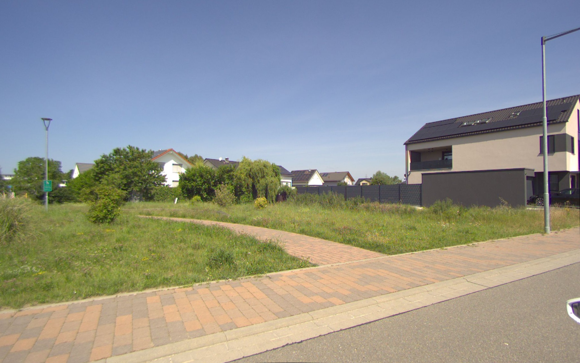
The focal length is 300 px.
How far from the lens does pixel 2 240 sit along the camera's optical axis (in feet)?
22.9

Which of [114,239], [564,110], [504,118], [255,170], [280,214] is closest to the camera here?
[114,239]

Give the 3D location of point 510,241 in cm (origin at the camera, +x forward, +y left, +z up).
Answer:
(793, -582, -149)

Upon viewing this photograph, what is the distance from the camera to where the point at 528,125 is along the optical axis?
24784 millimetres

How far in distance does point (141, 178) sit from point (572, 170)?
4013cm

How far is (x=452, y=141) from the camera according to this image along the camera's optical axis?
2956cm

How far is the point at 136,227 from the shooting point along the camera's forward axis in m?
10.6

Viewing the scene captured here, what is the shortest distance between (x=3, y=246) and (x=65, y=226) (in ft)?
10.7

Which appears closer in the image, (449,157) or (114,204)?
(114,204)

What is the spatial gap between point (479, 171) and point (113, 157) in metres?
36.6

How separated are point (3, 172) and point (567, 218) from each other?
287 feet

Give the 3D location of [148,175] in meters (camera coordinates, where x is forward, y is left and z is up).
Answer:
(35.68, 17.25, 0.97)

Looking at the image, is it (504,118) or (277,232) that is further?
(504,118)

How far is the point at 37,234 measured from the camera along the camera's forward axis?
318 inches

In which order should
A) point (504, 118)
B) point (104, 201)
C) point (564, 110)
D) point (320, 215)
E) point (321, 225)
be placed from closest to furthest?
1. point (321, 225)
2. point (104, 201)
3. point (320, 215)
4. point (564, 110)
5. point (504, 118)

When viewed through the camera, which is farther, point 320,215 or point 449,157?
point 449,157

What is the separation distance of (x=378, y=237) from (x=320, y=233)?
1859mm

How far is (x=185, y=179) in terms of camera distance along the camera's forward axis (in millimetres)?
36662

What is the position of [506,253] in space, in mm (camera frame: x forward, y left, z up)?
(6634, -4774, -1486)

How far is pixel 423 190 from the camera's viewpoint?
29205 mm

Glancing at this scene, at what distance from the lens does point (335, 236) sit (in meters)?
8.34

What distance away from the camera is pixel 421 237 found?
804 cm

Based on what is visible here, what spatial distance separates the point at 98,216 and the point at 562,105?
33.4 m
